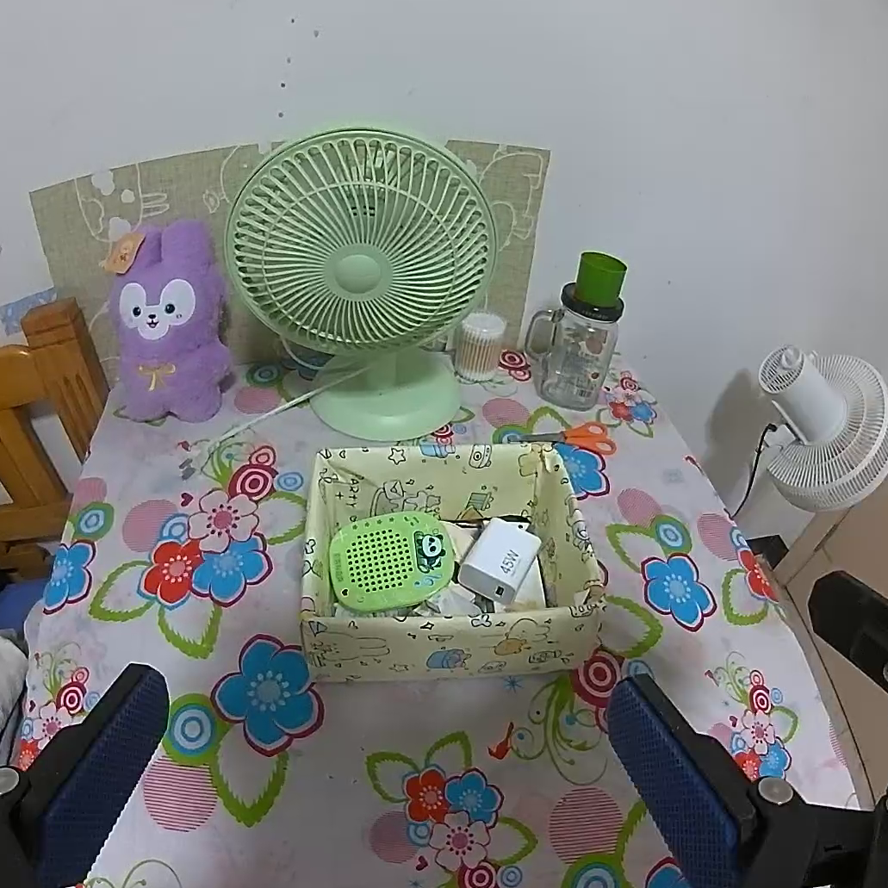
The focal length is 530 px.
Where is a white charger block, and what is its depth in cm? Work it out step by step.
Position in the image: (500, 555)
Endpoints: (473, 544), (525, 577)
Apparent size = √((525 - 473)² + (577 - 544)²) = 62 px
True size ≈ 4.8 cm
Distance = focal length · true size / apparent size = 530 · 4.8 / 62 = 41.0 cm
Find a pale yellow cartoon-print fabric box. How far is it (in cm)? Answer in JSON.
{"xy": [476, 481], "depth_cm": 43.5}
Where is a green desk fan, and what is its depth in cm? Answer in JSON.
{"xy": [362, 248], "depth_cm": 35.9}
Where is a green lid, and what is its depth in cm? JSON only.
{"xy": [601, 272], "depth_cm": 48.2}
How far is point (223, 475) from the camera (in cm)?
53.3
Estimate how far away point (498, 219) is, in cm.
56.0
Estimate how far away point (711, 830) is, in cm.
6.2
